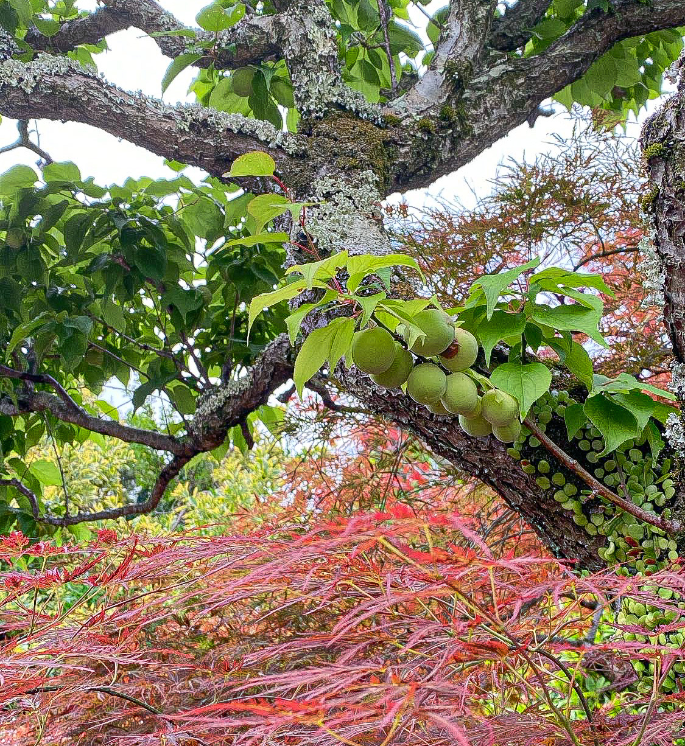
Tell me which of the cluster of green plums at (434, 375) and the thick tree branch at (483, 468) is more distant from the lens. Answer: The thick tree branch
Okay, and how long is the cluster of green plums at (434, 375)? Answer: 115 mm
